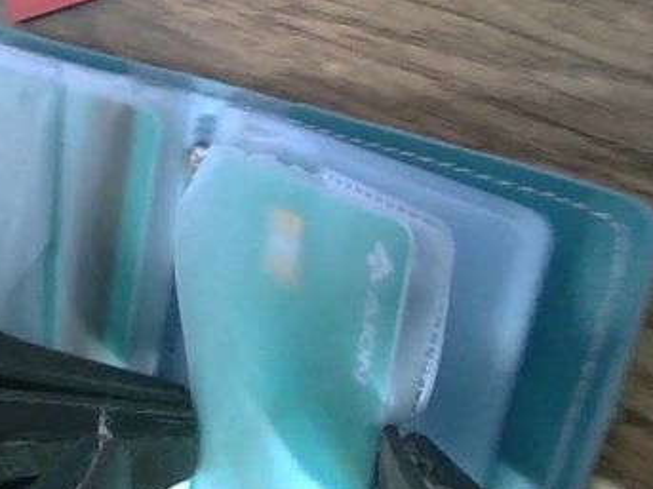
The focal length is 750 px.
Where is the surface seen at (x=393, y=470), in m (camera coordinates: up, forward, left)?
(-0.026, 0.089, -0.007)

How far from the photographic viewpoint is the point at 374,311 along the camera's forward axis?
0.322 ft

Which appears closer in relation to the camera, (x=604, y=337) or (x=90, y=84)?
(x=604, y=337)

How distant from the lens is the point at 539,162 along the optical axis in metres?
0.105

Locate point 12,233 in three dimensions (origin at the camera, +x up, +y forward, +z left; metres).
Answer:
(0.003, 0.165, 0.073)

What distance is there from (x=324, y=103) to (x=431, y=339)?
0.150 ft

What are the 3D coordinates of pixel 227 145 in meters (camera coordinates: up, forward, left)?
(0.017, 0.127, 0.017)

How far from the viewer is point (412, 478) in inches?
3.23

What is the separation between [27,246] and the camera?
161mm

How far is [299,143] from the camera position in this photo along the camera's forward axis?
0.399 ft

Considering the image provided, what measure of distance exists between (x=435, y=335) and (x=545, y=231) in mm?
21

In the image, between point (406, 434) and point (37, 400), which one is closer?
point (406, 434)

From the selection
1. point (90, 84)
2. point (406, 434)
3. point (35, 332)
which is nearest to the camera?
point (406, 434)

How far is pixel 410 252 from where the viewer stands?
9.4 centimetres

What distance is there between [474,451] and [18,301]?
0.358ft

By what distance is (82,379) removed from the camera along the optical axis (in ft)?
0.424

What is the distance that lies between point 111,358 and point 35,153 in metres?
0.048

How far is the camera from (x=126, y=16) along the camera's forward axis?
149 mm

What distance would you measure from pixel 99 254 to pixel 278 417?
5.6cm

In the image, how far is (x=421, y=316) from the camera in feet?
0.319

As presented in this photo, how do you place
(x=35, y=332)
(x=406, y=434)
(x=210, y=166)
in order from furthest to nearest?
(x=35, y=332) > (x=210, y=166) > (x=406, y=434)

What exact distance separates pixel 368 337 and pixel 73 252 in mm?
79

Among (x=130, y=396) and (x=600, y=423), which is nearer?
(x=600, y=423)
